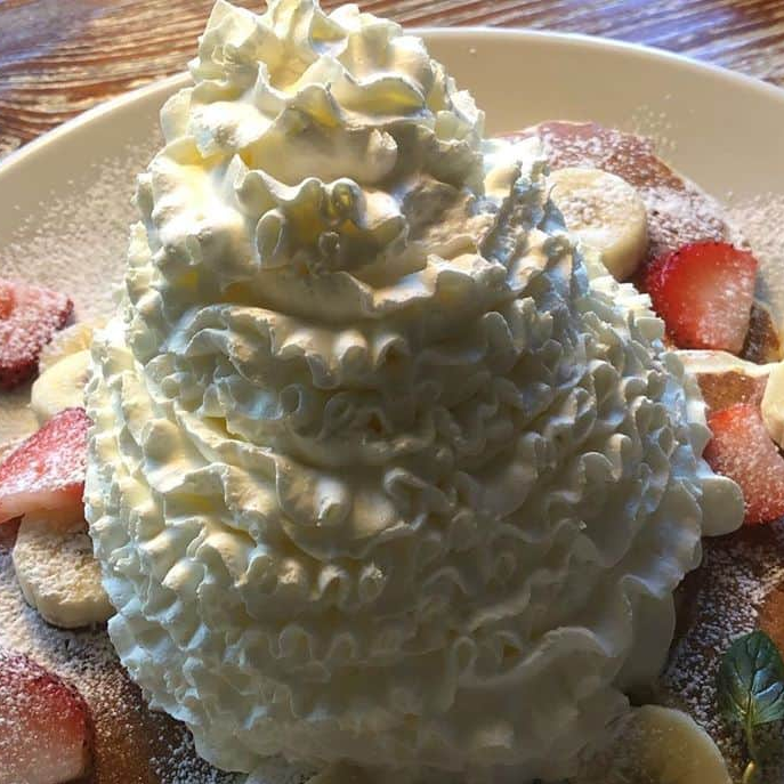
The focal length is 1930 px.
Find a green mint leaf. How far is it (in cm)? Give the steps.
Location: (752, 684)
Opposite edges: (749, 743), (756, 630)
Span in pixels = sqrt((756 - 749)**2 + (743 - 630)**2) = 113 px
Actual span ~ 2.2 cm
Distance = focal length * actual span / span in pixels = 1930 * 2.2 / 113 = 37.6 cm
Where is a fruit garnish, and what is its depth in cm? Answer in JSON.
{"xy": [759, 711], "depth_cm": 36.7}
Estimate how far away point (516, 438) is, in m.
0.329
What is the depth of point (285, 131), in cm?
31.2
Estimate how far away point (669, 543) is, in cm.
36.0
